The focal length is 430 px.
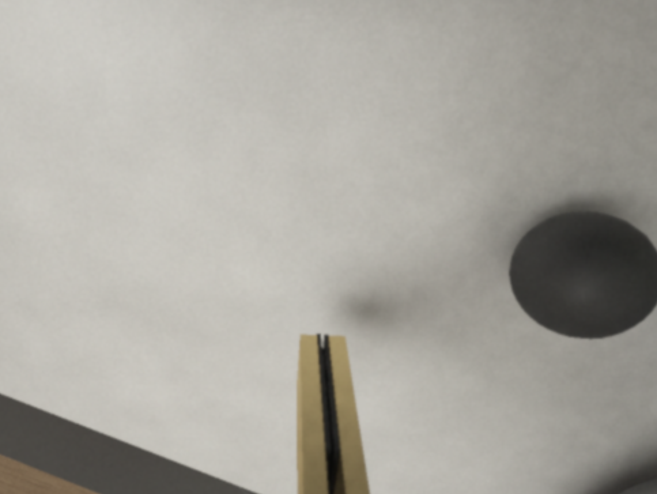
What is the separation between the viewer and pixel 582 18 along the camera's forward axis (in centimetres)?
9.0

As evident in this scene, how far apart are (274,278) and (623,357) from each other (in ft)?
0.353

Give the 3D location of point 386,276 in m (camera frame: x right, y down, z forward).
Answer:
(0.015, 0.008, 0.119)

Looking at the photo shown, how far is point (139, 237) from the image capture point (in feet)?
0.360

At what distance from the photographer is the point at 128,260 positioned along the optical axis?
113 mm

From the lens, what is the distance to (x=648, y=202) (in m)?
0.111

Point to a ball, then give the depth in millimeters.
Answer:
(586, 275), 90 millimeters

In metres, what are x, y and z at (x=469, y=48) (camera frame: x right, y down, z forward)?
(0.028, -0.040, 0.091)

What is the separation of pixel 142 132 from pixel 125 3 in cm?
2.6

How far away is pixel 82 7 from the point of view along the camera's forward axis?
0.271 feet

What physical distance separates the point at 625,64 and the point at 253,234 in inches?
3.48

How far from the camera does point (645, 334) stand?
133 mm

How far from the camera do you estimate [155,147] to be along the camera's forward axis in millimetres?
98

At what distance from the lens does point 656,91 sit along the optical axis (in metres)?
0.098
